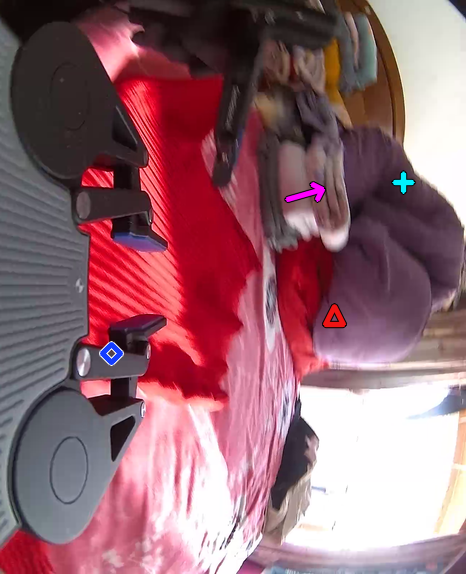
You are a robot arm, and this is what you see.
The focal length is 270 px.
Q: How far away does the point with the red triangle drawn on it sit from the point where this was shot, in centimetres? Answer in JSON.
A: {"estimate_cm": 65.4}
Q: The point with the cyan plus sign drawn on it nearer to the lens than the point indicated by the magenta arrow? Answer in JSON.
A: {"estimate": false}
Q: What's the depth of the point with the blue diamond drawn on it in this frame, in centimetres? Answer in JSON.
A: {"estimate_cm": 7.1}
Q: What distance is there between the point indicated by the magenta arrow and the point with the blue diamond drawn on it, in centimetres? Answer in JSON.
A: {"estimate_cm": 52.5}
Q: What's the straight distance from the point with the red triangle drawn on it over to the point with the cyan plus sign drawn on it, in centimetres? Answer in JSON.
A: {"estimate_cm": 52.2}
